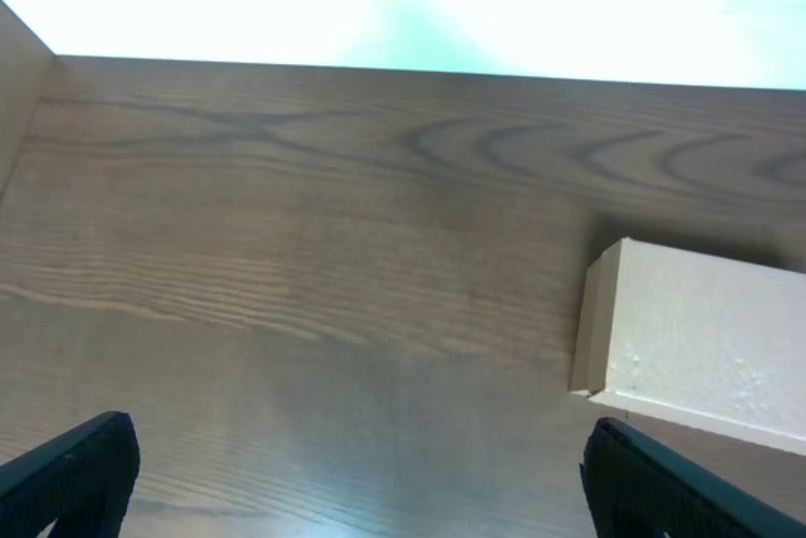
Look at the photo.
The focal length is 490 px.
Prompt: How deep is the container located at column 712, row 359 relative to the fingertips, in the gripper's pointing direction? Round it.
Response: 25 centimetres

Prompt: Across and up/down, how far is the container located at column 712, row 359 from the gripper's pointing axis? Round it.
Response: Right: 29 centimetres, down: 16 centimetres

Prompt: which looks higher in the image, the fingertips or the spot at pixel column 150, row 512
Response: The fingertips

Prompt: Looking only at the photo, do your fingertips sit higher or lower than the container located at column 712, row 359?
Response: Lower

